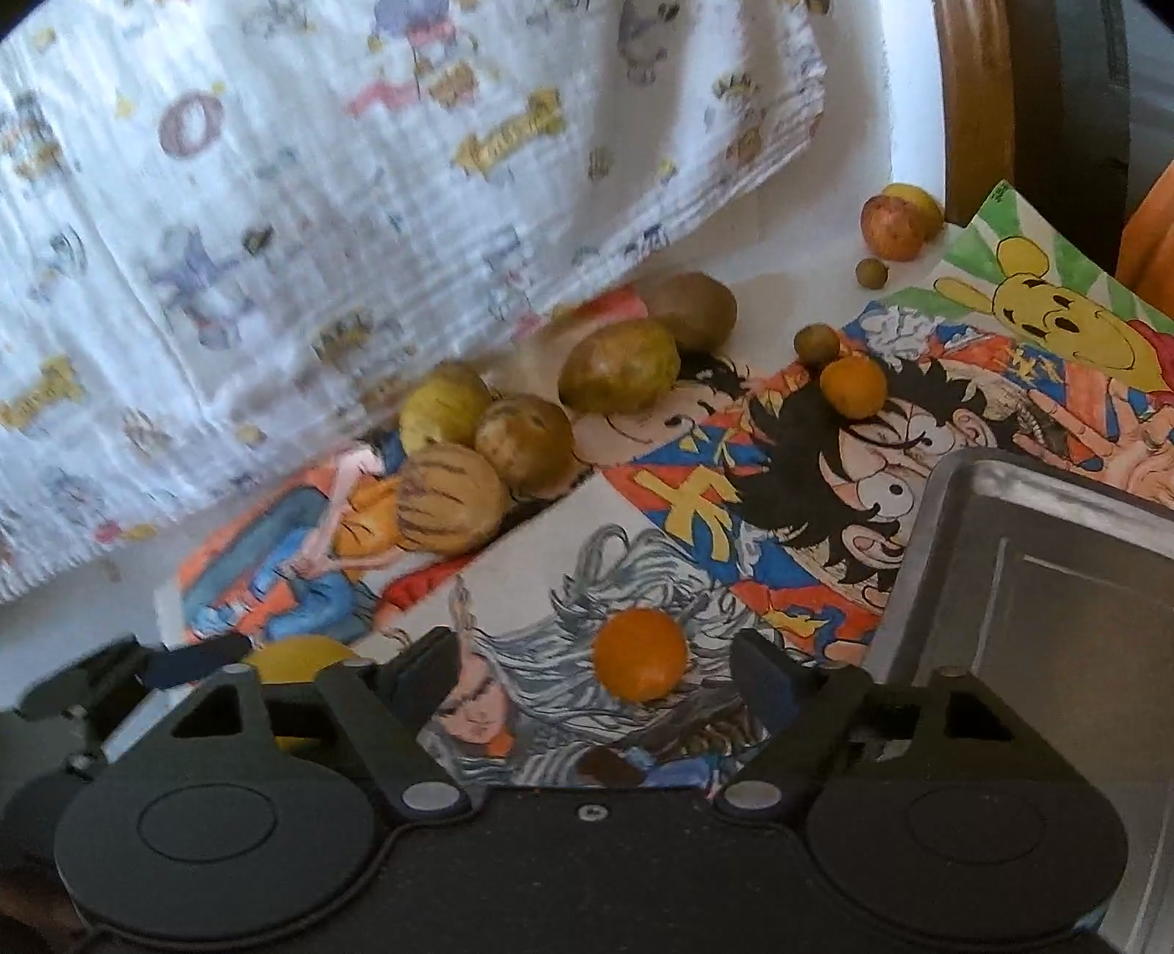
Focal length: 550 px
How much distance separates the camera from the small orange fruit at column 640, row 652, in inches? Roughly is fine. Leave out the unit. 7
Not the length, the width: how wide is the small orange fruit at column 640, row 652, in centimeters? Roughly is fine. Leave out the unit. 3
